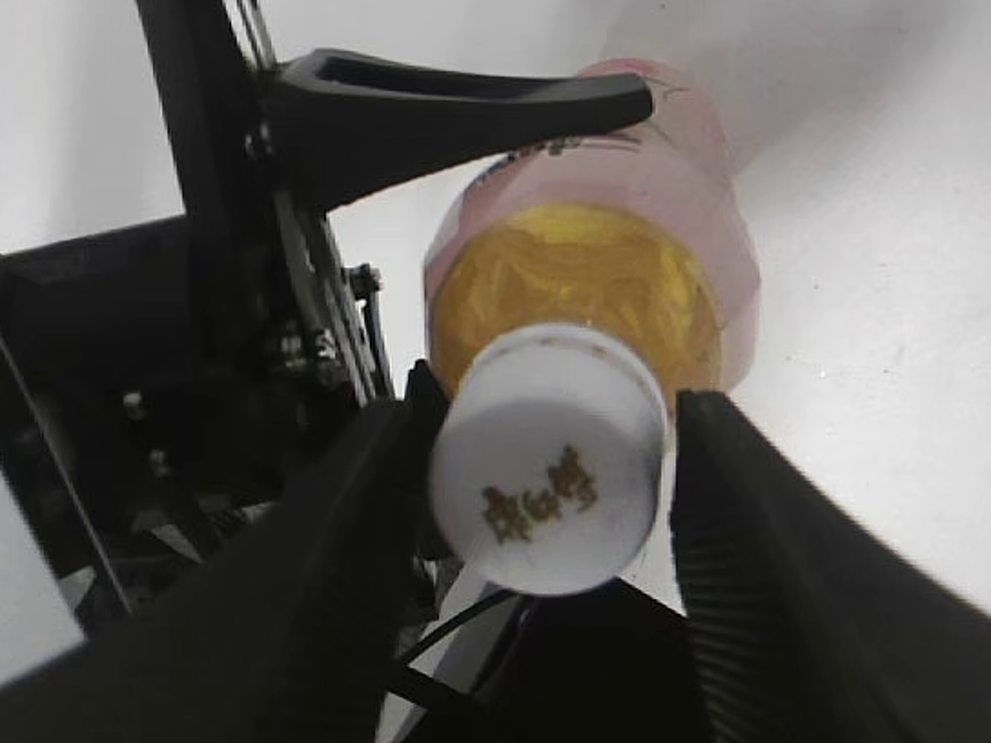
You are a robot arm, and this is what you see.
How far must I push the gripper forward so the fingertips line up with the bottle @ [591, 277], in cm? 3.9 centimeters from the fingertips.
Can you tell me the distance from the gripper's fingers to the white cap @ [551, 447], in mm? 9 millimeters in a straight line.
